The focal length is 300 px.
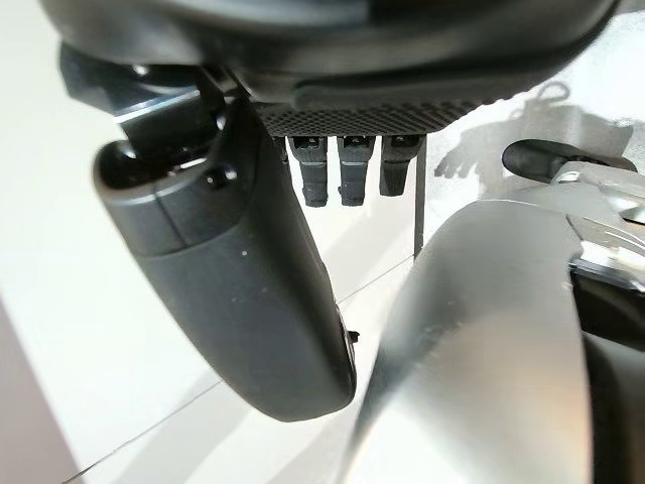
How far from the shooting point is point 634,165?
0.549 metres

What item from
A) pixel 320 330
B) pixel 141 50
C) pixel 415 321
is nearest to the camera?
pixel 141 50

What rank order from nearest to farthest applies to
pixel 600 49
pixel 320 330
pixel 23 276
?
pixel 320 330 → pixel 23 276 → pixel 600 49

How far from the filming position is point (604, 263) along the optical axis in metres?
0.151

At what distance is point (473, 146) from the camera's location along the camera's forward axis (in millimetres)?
708

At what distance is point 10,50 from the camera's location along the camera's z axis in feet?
0.638

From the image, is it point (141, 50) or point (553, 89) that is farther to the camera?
point (553, 89)

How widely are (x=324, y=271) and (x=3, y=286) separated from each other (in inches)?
9.78

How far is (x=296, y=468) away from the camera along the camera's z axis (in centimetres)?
44.5

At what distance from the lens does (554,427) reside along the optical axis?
7.6cm

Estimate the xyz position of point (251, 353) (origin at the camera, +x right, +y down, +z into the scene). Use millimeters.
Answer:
(-16, 23, 69)

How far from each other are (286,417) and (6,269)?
235 mm

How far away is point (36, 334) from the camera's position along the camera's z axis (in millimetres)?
214

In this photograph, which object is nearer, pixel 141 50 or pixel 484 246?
pixel 141 50

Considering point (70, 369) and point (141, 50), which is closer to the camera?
point (141, 50)

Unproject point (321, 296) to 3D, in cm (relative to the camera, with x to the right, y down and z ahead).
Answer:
(0.0, 1.1, 7.1)

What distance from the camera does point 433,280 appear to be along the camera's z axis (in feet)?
0.445

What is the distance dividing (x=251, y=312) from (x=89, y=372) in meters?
0.263

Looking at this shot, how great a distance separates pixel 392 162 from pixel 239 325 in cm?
13.3

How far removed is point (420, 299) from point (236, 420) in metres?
0.324

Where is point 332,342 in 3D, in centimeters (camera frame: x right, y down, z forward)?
(0.2, 2.3, 7.6)

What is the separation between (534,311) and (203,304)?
0.364 ft

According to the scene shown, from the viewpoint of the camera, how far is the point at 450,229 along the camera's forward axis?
17.6 cm
